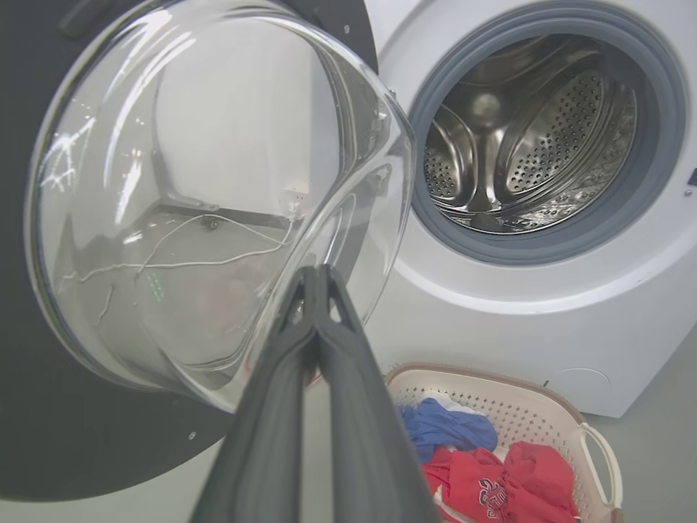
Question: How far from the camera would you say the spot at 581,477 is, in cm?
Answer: 48.9

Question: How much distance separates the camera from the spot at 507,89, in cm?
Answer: 76.5

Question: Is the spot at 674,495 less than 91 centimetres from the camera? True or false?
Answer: True.

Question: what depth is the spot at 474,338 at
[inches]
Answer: 24.5

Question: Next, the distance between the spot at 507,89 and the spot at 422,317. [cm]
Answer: 53.4

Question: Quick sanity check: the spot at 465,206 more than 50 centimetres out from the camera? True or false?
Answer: True.

